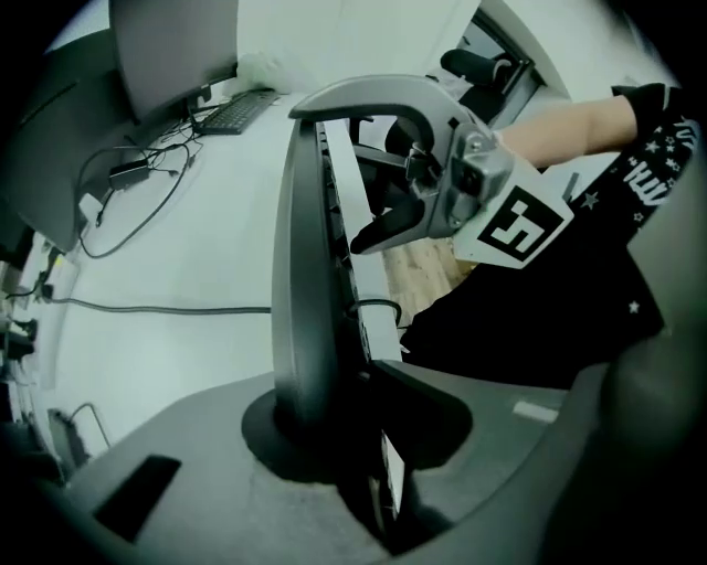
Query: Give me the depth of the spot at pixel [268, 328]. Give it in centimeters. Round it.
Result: 16 centimeters.
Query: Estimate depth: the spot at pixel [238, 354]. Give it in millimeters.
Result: 137 millimeters from the camera.
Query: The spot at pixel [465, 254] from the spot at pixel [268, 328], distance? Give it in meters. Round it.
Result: Around 0.20 meters, point to point.
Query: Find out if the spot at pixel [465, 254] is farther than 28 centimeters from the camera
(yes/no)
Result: No
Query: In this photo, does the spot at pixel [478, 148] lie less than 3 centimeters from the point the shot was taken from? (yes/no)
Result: No
